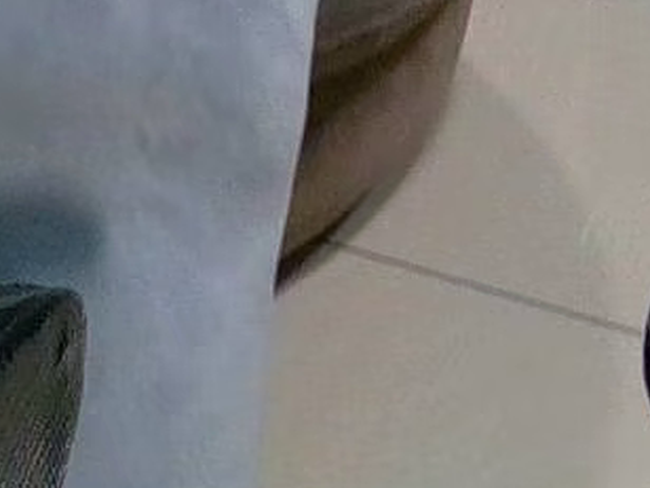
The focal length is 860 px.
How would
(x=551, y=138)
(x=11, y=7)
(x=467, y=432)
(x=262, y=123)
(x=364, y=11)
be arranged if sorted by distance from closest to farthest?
(x=11, y=7), (x=262, y=123), (x=364, y=11), (x=467, y=432), (x=551, y=138)

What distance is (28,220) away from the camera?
18.9cm

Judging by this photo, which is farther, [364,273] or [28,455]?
[364,273]

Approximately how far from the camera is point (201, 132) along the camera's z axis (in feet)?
0.698

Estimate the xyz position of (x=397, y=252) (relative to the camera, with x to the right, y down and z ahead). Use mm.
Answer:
(53, 6, 618)

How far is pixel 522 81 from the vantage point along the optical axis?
0.805m

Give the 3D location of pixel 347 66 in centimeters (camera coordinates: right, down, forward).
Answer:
(1.2, -9.5, 45.9)

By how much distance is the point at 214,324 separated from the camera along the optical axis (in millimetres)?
226

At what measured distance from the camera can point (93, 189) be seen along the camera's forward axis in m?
0.195

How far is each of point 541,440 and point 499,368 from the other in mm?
55

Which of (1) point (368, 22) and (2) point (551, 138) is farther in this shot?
(2) point (551, 138)

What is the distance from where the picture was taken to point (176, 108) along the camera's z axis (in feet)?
0.678

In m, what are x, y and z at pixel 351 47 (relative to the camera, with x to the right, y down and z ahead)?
(0.014, -0.102, 0.445)

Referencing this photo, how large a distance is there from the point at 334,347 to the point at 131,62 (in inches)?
14.21

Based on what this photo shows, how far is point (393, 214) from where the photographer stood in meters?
0.645

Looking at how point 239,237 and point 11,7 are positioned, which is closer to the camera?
point 11,7

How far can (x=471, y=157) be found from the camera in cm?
71.4

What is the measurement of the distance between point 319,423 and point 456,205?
241 millimetres

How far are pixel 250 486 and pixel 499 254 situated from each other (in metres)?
0.415

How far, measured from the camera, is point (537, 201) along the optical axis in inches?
26.95

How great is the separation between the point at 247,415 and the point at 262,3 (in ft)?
0.375

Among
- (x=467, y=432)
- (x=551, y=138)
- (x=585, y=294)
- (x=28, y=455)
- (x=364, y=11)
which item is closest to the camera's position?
(x=28, y=455)

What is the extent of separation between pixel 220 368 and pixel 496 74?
63.4 centimetres
